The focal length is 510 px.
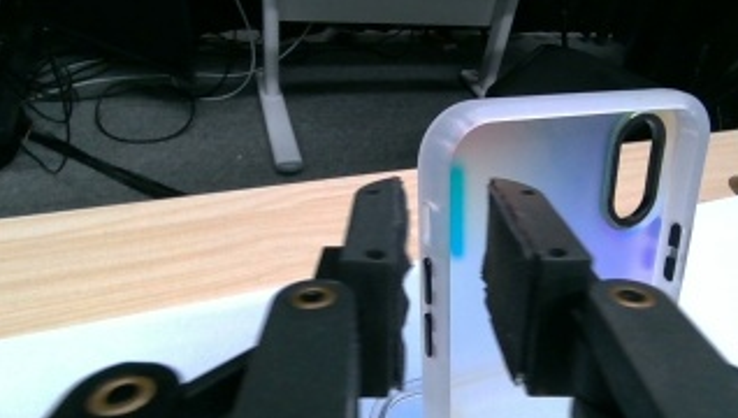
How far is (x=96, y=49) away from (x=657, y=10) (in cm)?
149.5

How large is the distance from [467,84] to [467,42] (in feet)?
1.338

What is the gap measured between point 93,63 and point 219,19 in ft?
1.337

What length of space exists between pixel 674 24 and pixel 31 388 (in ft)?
4.340

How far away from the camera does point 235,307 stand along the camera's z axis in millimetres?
224

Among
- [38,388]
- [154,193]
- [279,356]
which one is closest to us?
[279,356]

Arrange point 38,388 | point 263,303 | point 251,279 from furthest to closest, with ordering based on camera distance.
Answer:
point 251,279
point 263,303
point 38,388

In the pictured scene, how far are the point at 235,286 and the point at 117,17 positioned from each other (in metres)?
1.420

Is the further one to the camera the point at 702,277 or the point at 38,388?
the point at 702,277

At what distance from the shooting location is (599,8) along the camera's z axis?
86.07 inches

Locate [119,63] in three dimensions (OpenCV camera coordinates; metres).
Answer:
(-0.752, -0.440, 1.607)

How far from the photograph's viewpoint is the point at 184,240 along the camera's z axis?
0.912ft

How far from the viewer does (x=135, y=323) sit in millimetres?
214

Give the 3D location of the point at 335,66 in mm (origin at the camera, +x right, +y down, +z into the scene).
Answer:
(-114, -506, 1820)

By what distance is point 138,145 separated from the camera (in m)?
1.380

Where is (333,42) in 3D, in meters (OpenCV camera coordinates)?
(-0.132, -0.635, 1.968)

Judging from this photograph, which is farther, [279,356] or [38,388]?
[38,388]

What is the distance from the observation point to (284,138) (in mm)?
1419

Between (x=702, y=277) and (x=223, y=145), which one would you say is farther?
(x=223, y=145)

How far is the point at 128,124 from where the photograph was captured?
56.93 inches

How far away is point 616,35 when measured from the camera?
223.8 cm

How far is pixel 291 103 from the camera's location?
1.606m

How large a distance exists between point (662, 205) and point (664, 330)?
0.241ft
